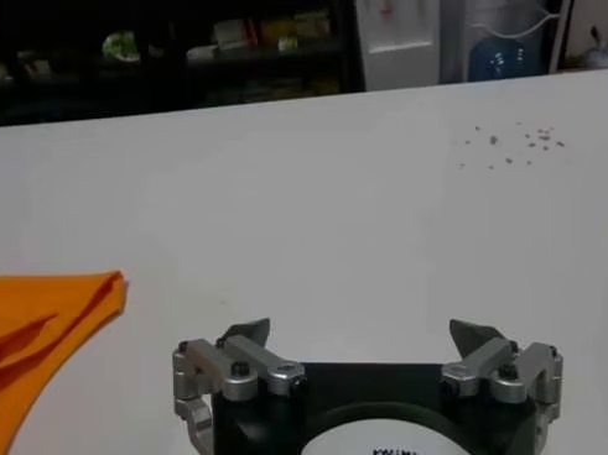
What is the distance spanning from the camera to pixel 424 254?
0.359 meters

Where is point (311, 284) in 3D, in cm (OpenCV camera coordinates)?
(0.7, 5.1, 36.3)

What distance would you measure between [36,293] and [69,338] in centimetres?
8.7

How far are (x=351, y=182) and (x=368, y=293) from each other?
0.155 metres

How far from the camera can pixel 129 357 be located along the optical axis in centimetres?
35.2

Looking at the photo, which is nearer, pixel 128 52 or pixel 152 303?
pixel 152 303

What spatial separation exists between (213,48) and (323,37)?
494 millimetres

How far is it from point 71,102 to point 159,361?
1134 millimetres

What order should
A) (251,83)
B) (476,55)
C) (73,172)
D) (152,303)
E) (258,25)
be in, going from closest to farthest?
(152,303), (73,172), (476,55), (258,25), (251,83)

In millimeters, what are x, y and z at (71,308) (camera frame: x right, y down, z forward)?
(-217, 76, 400)

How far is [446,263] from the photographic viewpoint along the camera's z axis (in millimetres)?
345

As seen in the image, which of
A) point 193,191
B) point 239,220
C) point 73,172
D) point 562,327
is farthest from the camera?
point 73,172

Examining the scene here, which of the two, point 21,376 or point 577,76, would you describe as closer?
point 21,376

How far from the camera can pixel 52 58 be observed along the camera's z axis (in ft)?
6.216

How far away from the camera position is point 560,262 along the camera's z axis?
319 millimetres

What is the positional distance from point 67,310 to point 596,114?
603 mm

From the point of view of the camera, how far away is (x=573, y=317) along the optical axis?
28.4 centimetres

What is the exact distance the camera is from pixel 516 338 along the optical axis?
28.3 centimetres

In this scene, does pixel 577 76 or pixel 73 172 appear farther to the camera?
pixel 73 172

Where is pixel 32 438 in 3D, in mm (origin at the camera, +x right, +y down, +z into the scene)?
(-202, 158, 320)

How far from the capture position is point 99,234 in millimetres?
488

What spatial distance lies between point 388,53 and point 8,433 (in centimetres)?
157.1

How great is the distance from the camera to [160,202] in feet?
1.668
